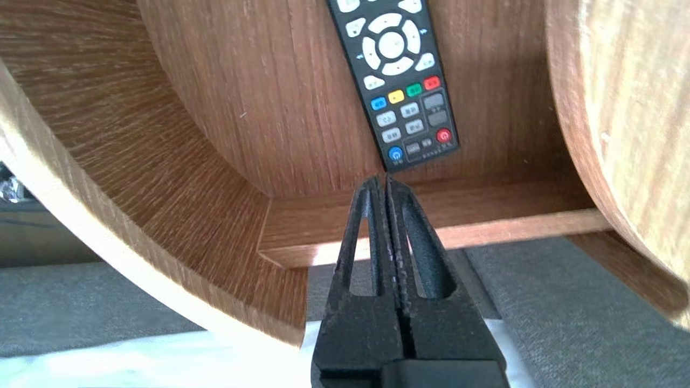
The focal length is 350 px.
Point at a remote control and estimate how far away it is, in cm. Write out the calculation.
Location: (395, 80)
Endpoints: (357, 88), (438, 59)
Apparent size = √((438 - 357)² + (88 - 59)²) = 86 px
True size ≈ 4.7 cm
Distance = focal length · true size / apparent size = 350 · 4.7 / 86 = 19.1 cm
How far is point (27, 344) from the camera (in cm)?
49.1
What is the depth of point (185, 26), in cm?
19.3
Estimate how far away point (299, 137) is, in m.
0.223
